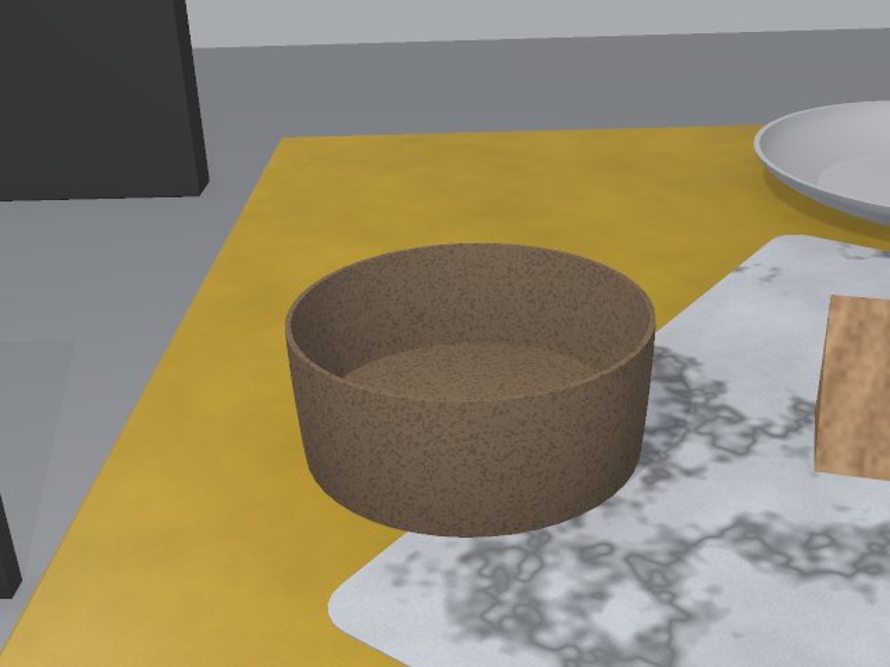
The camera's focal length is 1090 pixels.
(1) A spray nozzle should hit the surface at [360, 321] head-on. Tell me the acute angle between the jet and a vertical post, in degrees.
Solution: 87
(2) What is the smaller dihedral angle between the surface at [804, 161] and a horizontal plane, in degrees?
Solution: 25
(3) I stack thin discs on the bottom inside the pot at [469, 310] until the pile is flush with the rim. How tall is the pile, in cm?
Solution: 3.9
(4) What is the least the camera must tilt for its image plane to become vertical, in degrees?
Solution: 26
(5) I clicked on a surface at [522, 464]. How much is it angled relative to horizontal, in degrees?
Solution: 87
